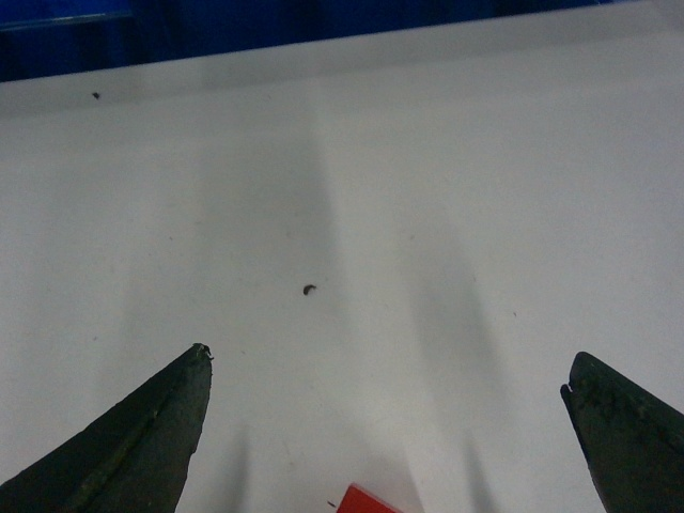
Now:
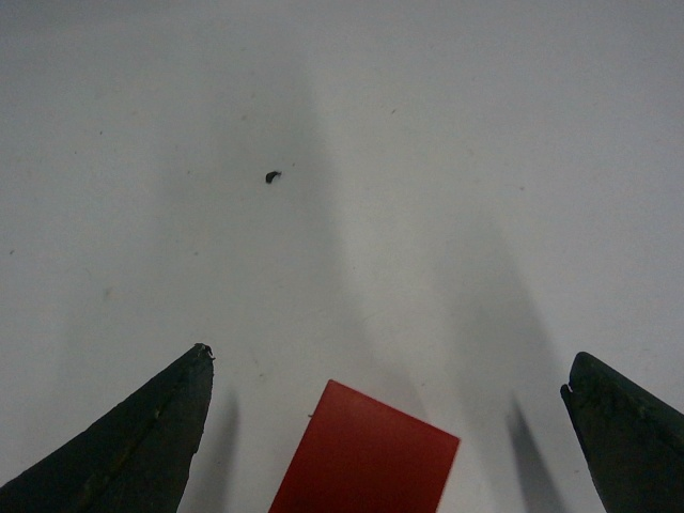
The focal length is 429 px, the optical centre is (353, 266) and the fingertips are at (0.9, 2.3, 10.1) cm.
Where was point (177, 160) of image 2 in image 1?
[232, 268]
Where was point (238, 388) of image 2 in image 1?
[271, 473]
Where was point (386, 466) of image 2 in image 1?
out of view
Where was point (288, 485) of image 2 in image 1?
out of view
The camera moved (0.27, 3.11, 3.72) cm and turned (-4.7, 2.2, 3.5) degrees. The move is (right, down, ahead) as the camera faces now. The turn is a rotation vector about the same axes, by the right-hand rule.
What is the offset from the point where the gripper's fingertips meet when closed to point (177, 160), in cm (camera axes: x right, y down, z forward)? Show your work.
Same point in image 1: (232, 268)
Lens distortion: small
Without the rotation = (232, 268) rotated by (4.7, -2.2, -3.5) degrees = (213, 241)
Disparity in y = 241 - 160 = 81 px
Pixels from centre = 241 - 266 = -25 px
Depth = (focal length · move down - pixels from centre · move ahead) / disparity = (429 · 3.11 - (-25) · 3.72) / 81 = (1334.19 - (-93)) / 81 = 1427.19 / 81 = 17.6 cm
Right of the camera = (x - centre x) · depth / focal length = (177 - 353) · 17.6 / 429 = -7.2 cm
Down from the camera = (y - centre y) · depth / focal length = (160 - 266) · 17.6 / 429 = -4.3 cm
From the fingertips = (right, down, depth) - fingertips = (-7.2, -4.3, 17.6) - (0.9, 2.3, 10.1) = (-8.1, -6.6, 7.5) cm
Between the fingers? no
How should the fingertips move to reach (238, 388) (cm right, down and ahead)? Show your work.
Same point in image 1: (271, 473)
Lens distortion: small
Without the rotation = (271, 473) rotated by (4.7, -2.2, -3.5) degrees = (268, 437)
Disparity in y = 437 - 388 = 49 px
Pixels from centre = 437 - 266 = 171 px
Depth = (focal length · move down - pixels from centre · move ahead) / disparity = (429 · 3.11 - 171 · 3.72) / 49 = (1334.19 - 636.12) / 49 = 698.07 / 49 = 14.2 cm
Right of the camera = (x - centre x) · depth / focal length = (238 - 353) · 14.2 / 429 = -3.8 cm
Down from the camera = (y - centre y) · depth / focal length = (388 - 266) · 14.2 / 429 = 4.0 cm
From the fingertips = (right, down, depth) - fingertips = (-3.8, 4.0, 14.2) - (0.9, 2.3, 10.1) = (-4.7, 1.7, 4.1) cm
Between the fingers? no
